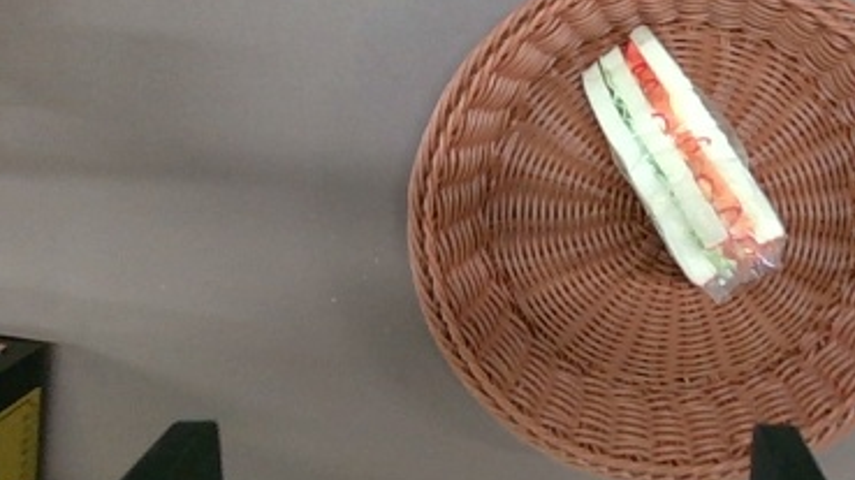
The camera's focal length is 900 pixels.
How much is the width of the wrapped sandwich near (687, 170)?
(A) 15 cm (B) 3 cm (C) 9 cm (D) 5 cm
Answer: D
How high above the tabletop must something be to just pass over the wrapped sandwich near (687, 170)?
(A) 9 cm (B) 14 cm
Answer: B
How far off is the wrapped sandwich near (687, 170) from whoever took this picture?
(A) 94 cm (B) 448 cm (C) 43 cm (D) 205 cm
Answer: C
